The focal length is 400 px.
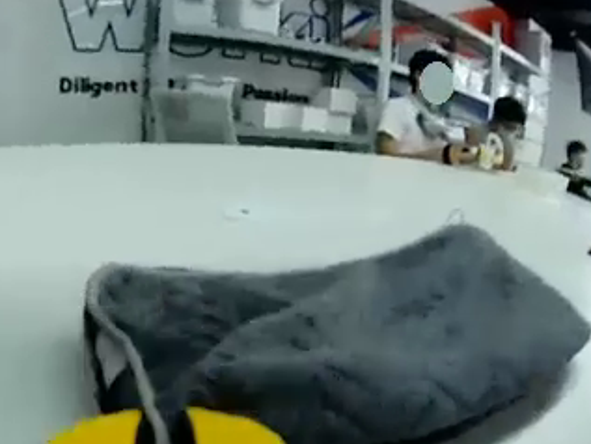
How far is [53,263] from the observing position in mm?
276

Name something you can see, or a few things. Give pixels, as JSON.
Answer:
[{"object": "grey towel", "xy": [357, 344]}]

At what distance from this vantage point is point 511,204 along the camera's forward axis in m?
0.868

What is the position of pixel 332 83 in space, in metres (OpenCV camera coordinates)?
(0.351, -1.114, 3.053)

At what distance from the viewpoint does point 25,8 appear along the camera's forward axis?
172.2 centimetres

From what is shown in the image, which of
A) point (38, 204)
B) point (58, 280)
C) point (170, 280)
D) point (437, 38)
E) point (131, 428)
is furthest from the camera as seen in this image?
point (437, 38)

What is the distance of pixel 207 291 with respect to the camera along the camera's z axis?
206mm

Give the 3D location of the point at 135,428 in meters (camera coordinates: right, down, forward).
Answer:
(-0.040, 0.056, 0.088)

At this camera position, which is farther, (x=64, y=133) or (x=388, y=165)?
(x=64, y=133)

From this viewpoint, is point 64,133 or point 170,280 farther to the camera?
point 64,133

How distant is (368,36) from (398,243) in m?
2.990

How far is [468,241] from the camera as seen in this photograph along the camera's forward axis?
27.9cm

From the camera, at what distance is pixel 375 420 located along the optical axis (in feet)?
0.481

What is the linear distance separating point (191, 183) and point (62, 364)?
44.0 cm

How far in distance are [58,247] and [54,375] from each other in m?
0.179

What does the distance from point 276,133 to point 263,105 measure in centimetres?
19.0

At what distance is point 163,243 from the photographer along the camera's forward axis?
1.165 feet

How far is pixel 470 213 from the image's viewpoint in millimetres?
678
